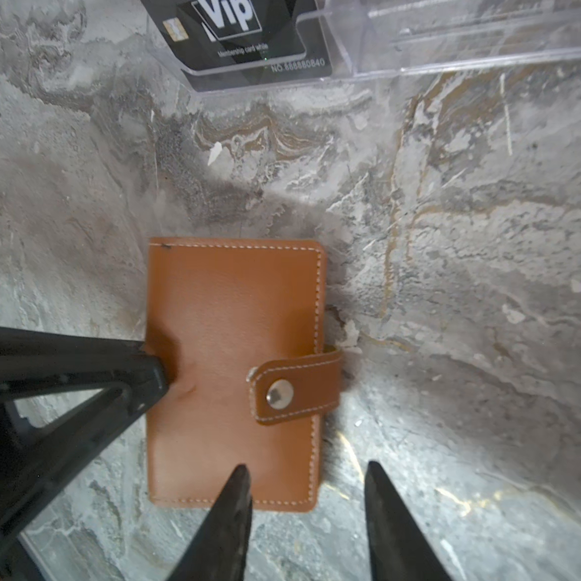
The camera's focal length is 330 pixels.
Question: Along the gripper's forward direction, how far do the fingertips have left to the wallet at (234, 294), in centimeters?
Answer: 5.5 cm

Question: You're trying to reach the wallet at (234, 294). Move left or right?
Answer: left

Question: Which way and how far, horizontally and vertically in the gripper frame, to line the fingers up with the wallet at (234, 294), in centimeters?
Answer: left by 2.7 cm, then up by 2.8 cm

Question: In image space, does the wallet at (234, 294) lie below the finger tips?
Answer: no

